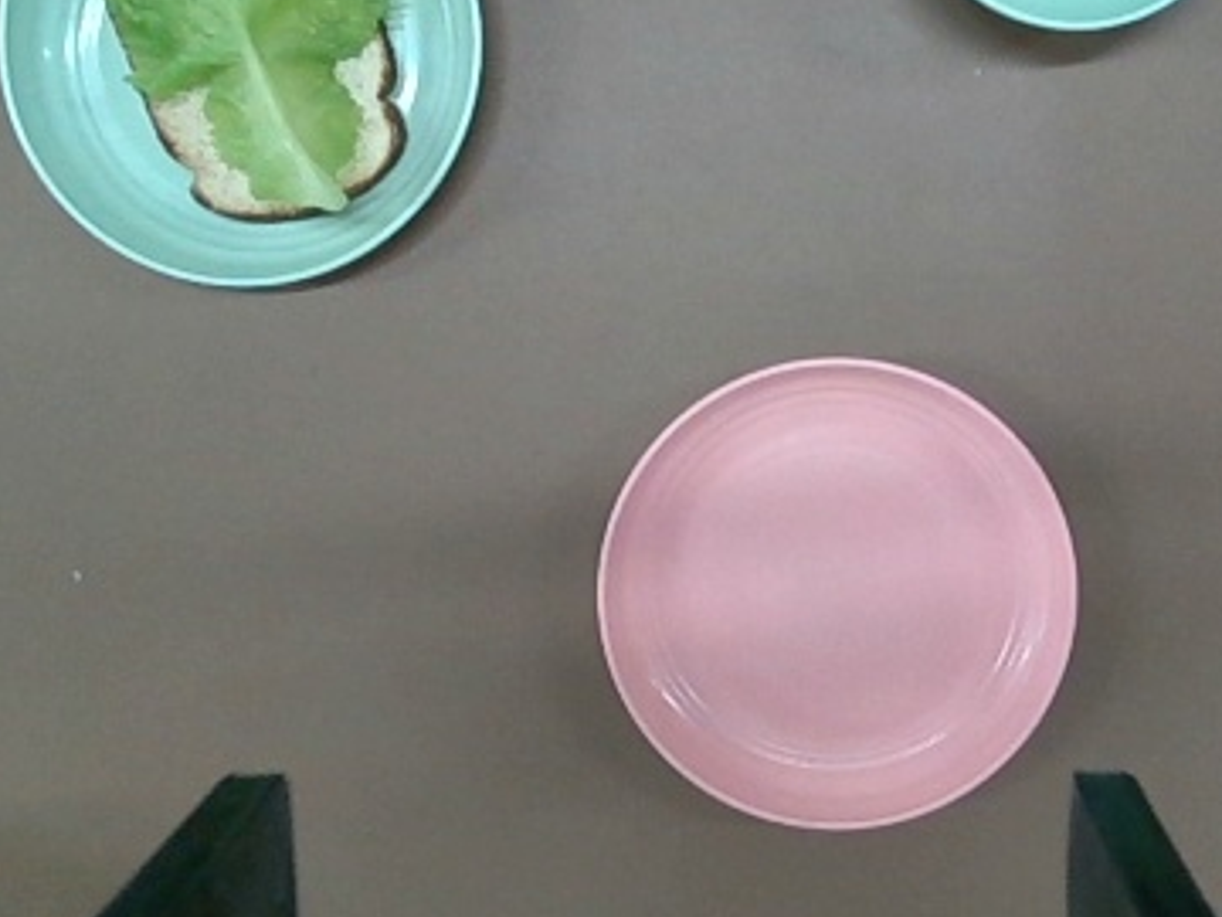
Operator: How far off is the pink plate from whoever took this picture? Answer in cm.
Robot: 56.3
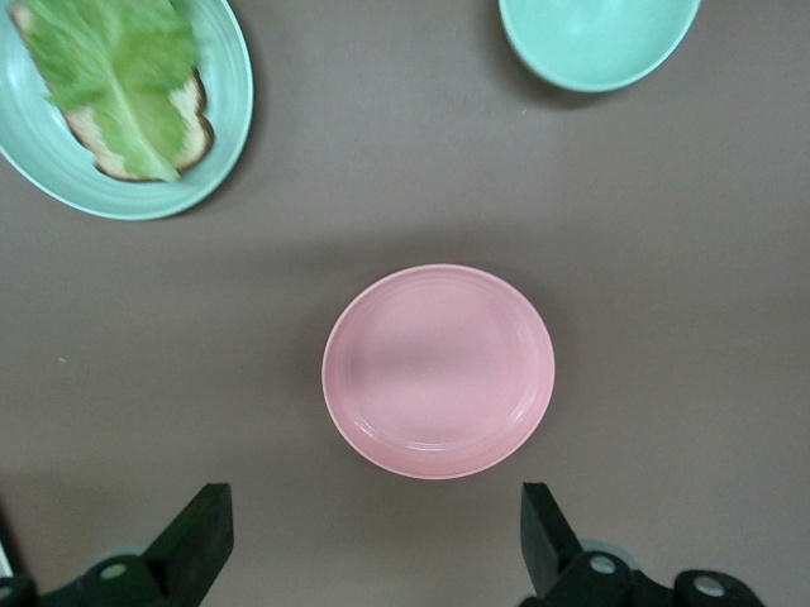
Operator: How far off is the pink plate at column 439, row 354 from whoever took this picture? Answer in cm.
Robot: 43.3
